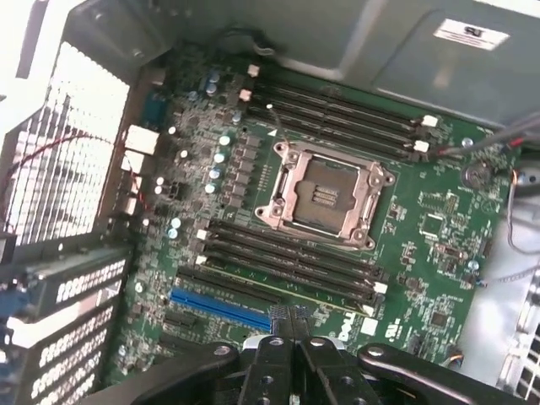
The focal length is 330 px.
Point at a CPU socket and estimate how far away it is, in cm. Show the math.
Position in the image: (326, 190)
Endpoints: (275, 183), (375, 209)
Size in the image = √((375 − 275)² + (209 − 183)²) = 103 px
Physical size ≈ 8.5 cm
Depth = focal length × physical size / size in the image = 330 × 8.5 / 103 = 27.2 cm
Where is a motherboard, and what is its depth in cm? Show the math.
Position in the image: (300, 190)
Endpoints: (141, 215), (483, 265)
Size in the image = √((483 − 141)² + (265 − 215)²) = 346 px
Physical size ≈ 29.4 cm
Depth = focal length × physical size / size in the image = 330 × 29.4 / 346 = 28.0 cm
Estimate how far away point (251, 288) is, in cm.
28.3
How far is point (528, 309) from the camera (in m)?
0.286
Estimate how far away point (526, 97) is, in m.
0.212
